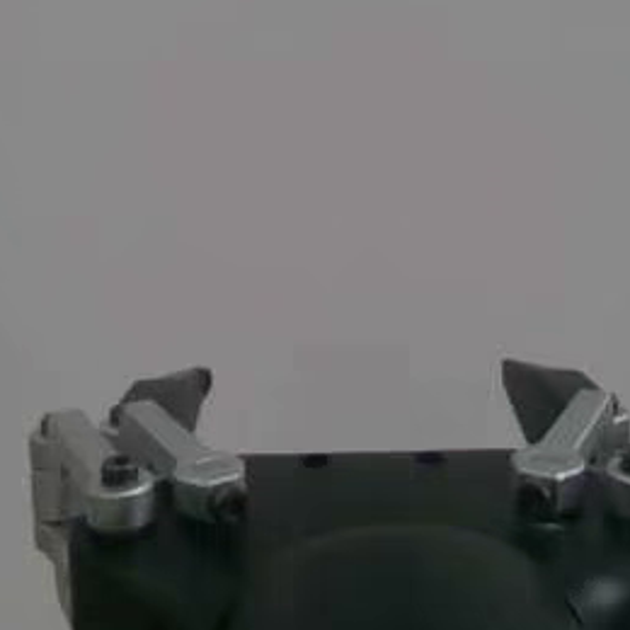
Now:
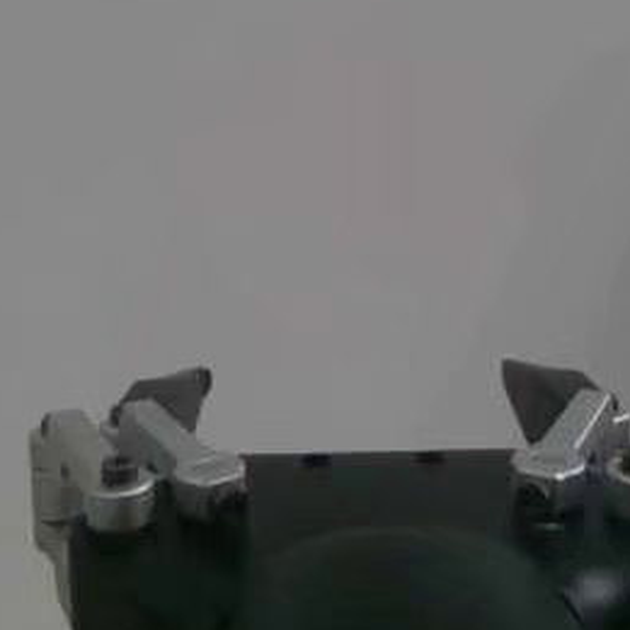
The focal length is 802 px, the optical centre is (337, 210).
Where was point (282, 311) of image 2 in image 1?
out of view
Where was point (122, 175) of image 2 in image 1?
hidden
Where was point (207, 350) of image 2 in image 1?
out of view
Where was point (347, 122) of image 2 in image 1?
hidden
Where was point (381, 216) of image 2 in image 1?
out of view
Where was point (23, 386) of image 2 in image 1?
out of view
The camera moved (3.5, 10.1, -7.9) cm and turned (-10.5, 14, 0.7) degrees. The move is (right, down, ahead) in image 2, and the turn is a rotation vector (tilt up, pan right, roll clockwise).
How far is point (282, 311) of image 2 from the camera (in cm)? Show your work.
In image 1: out of view, so can't triangulate
Depth by eye ≈ 50.6 cm
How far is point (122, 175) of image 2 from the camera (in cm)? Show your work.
In image 1: hidden, so can't triangulate
Depth by eye ≈ 50.7 cm
